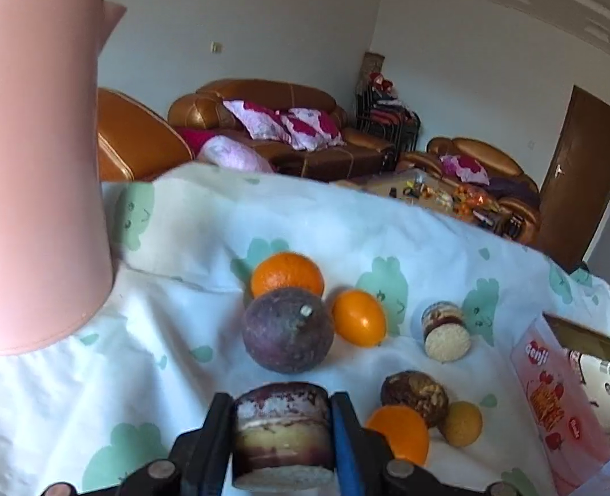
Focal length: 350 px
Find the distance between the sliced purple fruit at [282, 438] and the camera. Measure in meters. 0.088 metres
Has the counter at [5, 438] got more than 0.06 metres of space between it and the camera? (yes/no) yes
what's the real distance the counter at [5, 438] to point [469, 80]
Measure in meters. 4.747 metres
